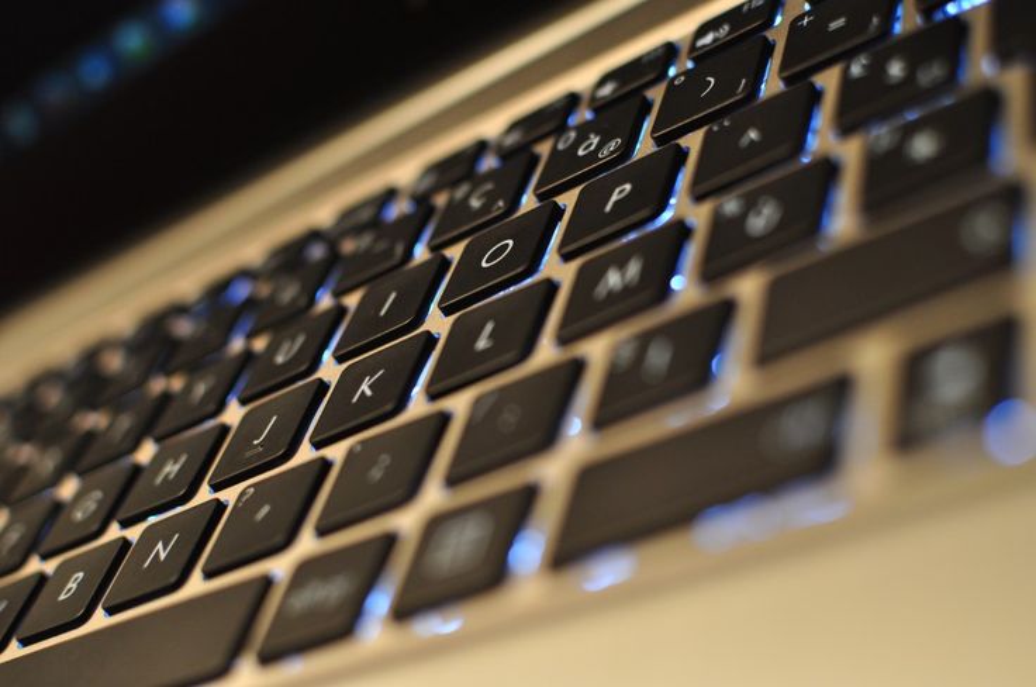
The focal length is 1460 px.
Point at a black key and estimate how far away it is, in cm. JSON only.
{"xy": [703, 470], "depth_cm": 13.6}
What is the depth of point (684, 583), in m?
0.133
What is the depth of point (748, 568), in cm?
13.0
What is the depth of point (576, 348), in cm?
16.4
